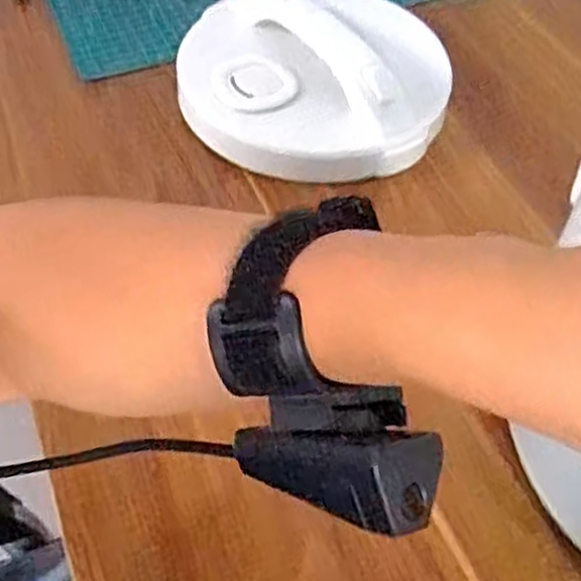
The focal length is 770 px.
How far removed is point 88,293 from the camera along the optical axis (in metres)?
0.281

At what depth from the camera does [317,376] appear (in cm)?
23.5

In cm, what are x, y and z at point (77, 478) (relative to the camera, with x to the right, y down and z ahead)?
(-10.6, 9.3, 38.9)

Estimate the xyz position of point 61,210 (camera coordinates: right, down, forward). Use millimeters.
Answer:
(-85, -30, 288)

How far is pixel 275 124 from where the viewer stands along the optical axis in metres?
0.526

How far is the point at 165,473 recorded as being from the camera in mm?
388

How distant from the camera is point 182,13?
2.224 ft

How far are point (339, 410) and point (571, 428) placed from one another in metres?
0.077

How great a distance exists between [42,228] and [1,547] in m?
0.349

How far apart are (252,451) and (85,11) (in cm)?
53.9

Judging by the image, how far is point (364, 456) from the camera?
0.236 m

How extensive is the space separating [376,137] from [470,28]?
214mm

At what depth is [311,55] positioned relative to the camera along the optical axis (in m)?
0.553

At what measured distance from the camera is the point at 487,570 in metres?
0.367

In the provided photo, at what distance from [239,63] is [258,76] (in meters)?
0.020

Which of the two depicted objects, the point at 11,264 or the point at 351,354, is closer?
the point at 351,354

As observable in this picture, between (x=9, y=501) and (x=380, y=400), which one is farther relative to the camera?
(x=9, y=501)

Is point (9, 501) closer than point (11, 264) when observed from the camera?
No

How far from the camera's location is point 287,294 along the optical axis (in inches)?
8.78

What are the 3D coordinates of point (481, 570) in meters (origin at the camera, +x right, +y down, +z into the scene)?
(0.090, 0.132, 0.368)

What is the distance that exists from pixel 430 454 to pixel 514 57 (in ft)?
1.598

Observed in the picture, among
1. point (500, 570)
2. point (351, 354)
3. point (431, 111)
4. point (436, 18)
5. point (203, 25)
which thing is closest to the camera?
point (351, 354)

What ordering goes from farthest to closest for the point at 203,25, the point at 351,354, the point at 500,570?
1. the point at 203,25
2. the point at 500,570
3. the point at 351,354
